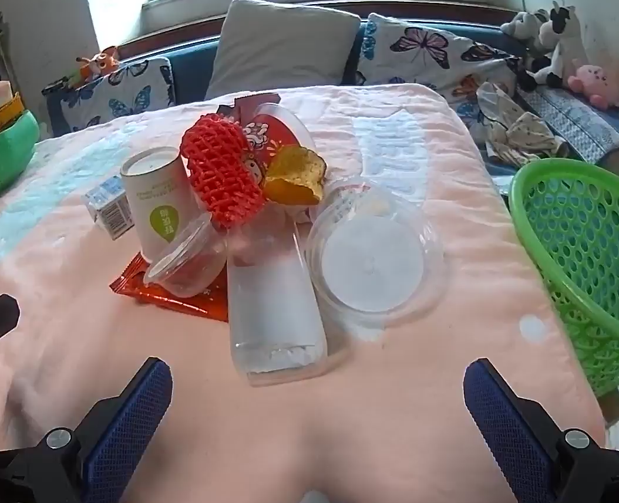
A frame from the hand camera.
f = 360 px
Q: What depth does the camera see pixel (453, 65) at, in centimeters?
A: 107.8 cm
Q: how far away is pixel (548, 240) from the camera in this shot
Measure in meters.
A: 0.409 m
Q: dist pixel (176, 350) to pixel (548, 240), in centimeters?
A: 45.5 cm
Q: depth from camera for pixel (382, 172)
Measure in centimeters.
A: 38.6 cm
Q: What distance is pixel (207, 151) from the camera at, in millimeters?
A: 261 mm
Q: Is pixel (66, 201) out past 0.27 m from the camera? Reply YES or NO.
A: YES
